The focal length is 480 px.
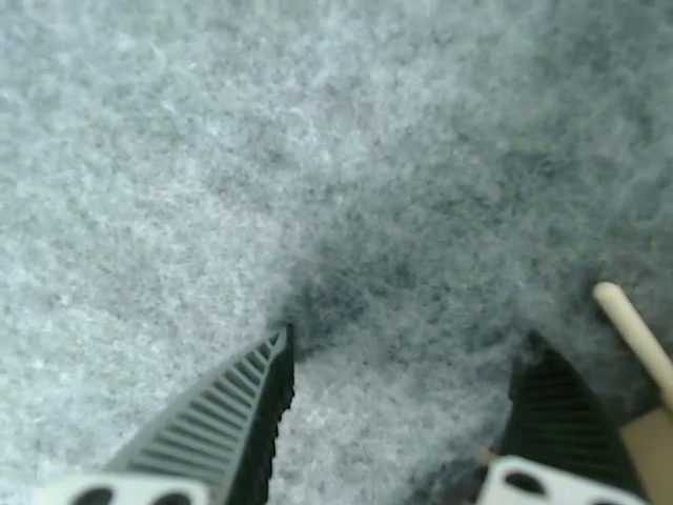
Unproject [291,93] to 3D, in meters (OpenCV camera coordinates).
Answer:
(-0.007, -0.031, 0.098)

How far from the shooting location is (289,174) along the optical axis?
10.3cm

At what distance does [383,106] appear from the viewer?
9.9cm

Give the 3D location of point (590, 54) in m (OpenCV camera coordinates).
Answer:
(0.053, -0.039, 0.096)

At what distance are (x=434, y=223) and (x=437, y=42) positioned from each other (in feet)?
0.122

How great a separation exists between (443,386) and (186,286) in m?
0.068

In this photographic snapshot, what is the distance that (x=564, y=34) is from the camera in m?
0.095

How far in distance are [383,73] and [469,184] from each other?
3.0 cm

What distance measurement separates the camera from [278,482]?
0.131 m

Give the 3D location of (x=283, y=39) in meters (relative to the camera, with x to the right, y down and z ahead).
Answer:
(-0.008, -0.041, 0.094)

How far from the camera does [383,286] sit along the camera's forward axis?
11.2 centimetres

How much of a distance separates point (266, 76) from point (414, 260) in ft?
0.168

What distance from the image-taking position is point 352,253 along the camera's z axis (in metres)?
0.109

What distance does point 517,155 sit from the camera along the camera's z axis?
0.102 metres

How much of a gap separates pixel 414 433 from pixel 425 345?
2.6 centimetres

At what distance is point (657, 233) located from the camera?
0.107 metres

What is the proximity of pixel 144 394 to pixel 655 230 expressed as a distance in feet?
0.417

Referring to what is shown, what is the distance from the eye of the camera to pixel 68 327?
115 mm
